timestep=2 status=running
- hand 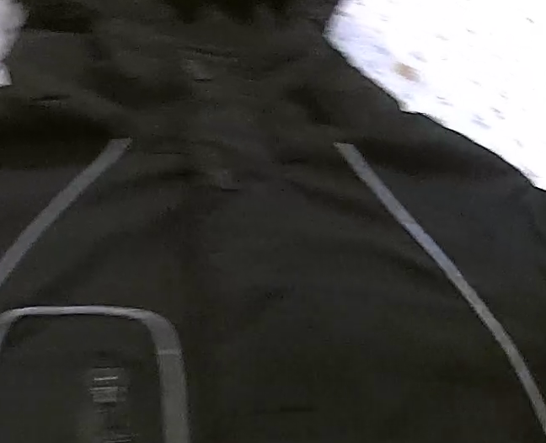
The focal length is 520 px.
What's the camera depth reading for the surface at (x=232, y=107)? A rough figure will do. 0.26 m
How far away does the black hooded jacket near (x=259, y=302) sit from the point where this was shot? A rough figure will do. 0.21 m
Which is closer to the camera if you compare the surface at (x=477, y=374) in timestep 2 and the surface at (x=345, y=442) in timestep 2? the surface at (x=345, y=442) in timestep 2
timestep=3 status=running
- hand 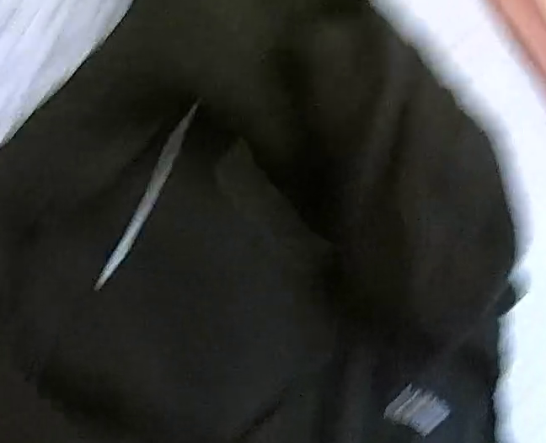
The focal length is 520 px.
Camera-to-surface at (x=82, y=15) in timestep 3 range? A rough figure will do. 0.25 m
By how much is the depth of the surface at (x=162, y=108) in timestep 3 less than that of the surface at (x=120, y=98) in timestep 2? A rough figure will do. 0.04 m
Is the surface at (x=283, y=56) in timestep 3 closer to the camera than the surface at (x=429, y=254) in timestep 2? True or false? true
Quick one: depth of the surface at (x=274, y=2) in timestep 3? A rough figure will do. 0.23 m
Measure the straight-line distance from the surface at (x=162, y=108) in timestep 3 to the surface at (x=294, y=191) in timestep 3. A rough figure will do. 0.06 m
